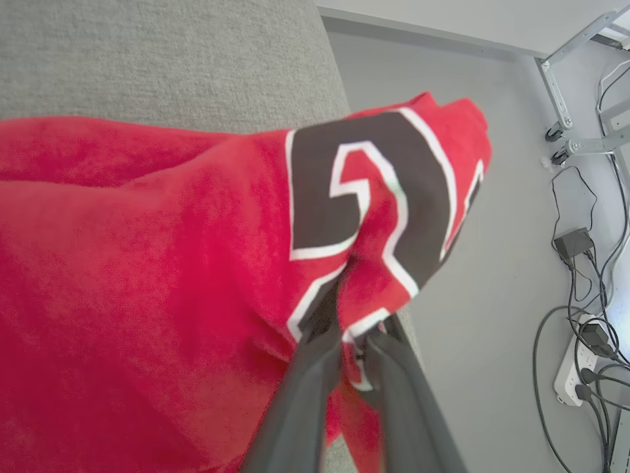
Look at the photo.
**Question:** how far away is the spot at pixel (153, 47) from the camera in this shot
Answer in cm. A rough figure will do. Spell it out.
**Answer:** Twenty-one centimetres.

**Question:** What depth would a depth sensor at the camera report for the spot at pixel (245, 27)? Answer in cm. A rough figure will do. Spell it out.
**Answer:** Twenty-four centimetres.

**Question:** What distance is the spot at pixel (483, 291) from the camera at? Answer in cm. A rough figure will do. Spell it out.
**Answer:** Sixty-four centimetres.

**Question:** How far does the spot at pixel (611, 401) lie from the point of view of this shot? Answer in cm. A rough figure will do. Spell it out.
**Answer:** Sixty-eight centimetres.

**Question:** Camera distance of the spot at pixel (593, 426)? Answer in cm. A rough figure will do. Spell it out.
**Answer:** Sixty-four centimetres.

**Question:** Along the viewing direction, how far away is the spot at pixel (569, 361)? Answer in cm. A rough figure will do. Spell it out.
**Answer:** Sixty-seven centimetres.

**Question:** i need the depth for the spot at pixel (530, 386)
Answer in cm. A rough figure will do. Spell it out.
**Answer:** Sixty-two centimetres.

